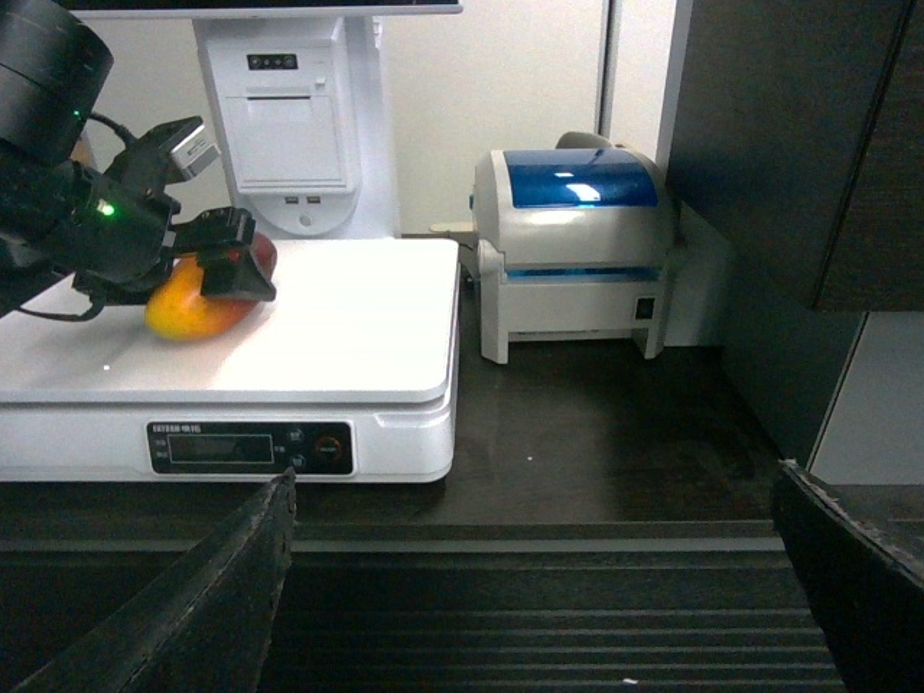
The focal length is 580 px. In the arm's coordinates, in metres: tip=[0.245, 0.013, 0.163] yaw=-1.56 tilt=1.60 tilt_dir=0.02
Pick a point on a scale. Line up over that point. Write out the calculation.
Scale: at (84, 397)
Where the gripper would land: below the picture
Error right in the picture ≈ -0.254 m
Error up in the picture ≈ 0.224 m
Picture right, in the arm's axes = (cos(yaw), sin(yaw)) = (cos(-1.56), sin(-1.56)) = (0.011, -1.000)
Picture up, in the arm's axes = (-sin(yaw), cos(yaw)) = (1.000, 0.011)
Move = error right * picture right + error up * picture up = -0.254 * (0.011, -1.000) + 0.224 * (1.000, 0.011) = (0.221, 0.256) m
Goal = tip + move = (0.245, 0.013) + (0.221, 0.256) = (0.466, 0.269) m
Length of the move = sqrt(0.221^2 + 0.256^2) = 0.338 m
Lined up already (within 0.02 m)? 0.338 >= 0.02, so no
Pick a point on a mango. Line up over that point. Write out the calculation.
Mango: at (181, 314)
Where the gripper would land: below the picture
Error right in the picture ≈ -0.204 m
Error up in the picture ≈ 0.269 m
Picture right, in the arm's axes = (cos(yaw), sin(yaw)) = (cos(-1.56), sin(-1.56)) = (0.011, -1.000)
Picture up, in the arm's axes = (-sin(yaw), cos(yaw)) = (1.000, 0.011)
Move = error right * picture right + error up * picture up = -0.204 * (0.011, -1.000) + 0.269 * (1.000, 0.011) = (0.267, 0.207) m
Goal = tip + move = (0.245, 0.013) + (0.267, 0.207) = (0.512, 0.220) m
Length of the move = sqrt(0.267^2 + 0.207^2) = 0.338 m
Lined up already (within 0.02 m)? 0.338 >= 0.02, so no
